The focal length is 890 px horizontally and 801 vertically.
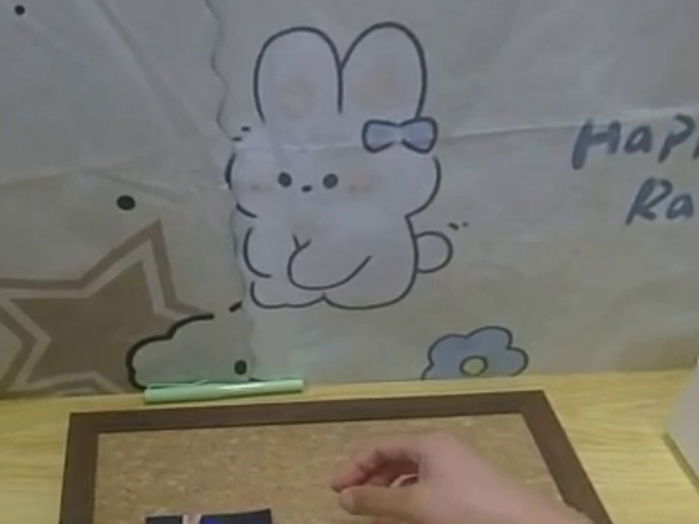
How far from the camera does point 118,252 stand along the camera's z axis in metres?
0.667

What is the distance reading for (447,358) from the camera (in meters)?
0.792

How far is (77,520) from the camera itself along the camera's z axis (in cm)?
60.8

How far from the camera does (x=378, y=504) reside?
1.736 ft

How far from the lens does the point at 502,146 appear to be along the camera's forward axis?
0.679 m

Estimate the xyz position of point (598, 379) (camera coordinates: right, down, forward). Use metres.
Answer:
(0.218, 0.118, 0.822)

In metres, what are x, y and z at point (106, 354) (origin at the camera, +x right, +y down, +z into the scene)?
(-0.204, 0.085, 0.724)

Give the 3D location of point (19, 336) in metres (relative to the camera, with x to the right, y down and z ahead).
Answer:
(-0.268, 0.065, 0.692)

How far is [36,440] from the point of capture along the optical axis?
68.4 cm

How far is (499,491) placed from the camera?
0.498 meters

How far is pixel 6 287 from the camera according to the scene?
2.172 ft

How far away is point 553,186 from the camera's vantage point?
70.2cm
